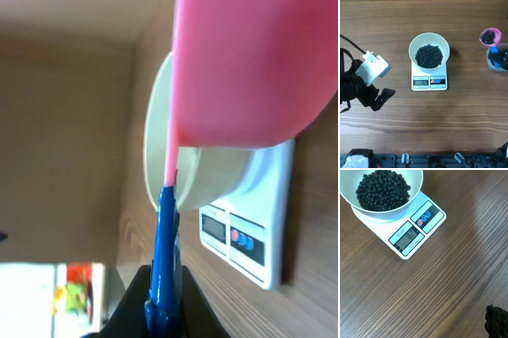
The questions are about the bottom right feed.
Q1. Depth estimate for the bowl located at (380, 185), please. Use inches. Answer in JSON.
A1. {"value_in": 14.4}

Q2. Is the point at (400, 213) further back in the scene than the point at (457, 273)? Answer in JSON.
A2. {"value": false}

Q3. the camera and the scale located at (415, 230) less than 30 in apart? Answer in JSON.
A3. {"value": true}

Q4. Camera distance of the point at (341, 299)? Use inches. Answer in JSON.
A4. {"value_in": 13.7}

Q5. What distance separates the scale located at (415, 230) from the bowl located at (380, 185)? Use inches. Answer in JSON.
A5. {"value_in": 4.9}

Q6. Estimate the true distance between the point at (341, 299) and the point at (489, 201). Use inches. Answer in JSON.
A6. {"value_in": 16.9}

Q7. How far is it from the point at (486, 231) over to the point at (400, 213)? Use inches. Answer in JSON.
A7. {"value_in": 8.7}

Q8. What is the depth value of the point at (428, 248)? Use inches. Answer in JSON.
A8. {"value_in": 15.7}

